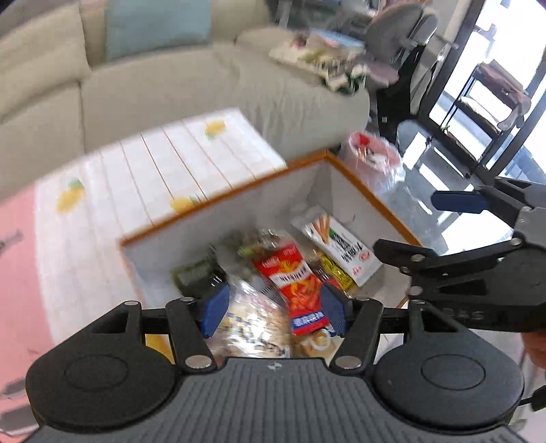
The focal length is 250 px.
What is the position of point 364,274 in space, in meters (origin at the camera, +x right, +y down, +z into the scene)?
(0.124, 0.063, 0.328)

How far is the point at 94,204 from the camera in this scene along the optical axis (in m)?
0.359

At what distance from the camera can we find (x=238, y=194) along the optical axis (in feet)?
0.953

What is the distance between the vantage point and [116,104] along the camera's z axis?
0.528 meters

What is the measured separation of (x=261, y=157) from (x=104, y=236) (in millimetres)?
326

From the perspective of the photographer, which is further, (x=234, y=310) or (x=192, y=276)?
(x=192, y=276)

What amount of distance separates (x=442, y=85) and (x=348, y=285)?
2.079 meters

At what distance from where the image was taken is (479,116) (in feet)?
3.816

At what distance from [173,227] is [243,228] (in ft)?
0.403

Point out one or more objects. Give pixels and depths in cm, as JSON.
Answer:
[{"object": "dark green packet", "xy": [195, 273], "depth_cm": 32.6}, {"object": "red packet", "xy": [297, 276], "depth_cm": 29.8}, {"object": "pink plastic bag", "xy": [372, 157], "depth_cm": 91.5}, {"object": "white lemon-print cloth", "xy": [154, 164], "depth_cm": 43.3}, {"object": "white stick-biscuit packet", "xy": [338, 245], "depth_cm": 35.3}]

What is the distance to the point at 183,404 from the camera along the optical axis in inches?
1.72

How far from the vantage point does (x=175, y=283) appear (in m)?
0.314

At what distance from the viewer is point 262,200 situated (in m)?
0.338

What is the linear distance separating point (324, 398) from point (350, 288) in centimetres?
29.4

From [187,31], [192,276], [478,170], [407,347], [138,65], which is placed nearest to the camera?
[407,347]

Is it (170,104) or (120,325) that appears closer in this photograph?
(120,325)

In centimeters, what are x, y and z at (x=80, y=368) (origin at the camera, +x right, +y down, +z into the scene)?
(-5.2, 3.8, 4.5)

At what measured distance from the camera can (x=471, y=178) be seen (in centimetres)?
154.2
